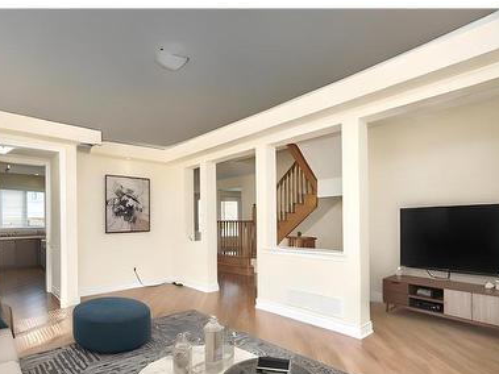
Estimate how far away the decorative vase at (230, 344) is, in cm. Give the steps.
Endpoints: (227, 328), (226, 366)
Actual size ≈ 25.4 cm
Apparent size = √((227 − 226)² + (366 − 328)²) = 38 px
Focal length ≈ 300 px
Distance from the camera = focal length × actual size ÷ apparent size = 300 × 25.4 ÷ 38 = 200.5 cm
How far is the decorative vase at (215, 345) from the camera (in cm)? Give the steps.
Endpoints: (213, 316), (213, 373)
Actual size ≈ 36.3 cm
Apparent size = 373 − 316 = 57 px
Distance from the camera = focal length × actual size ÷ apparent size = 300 × 36.3 ÷ 57 = 191.1 cm
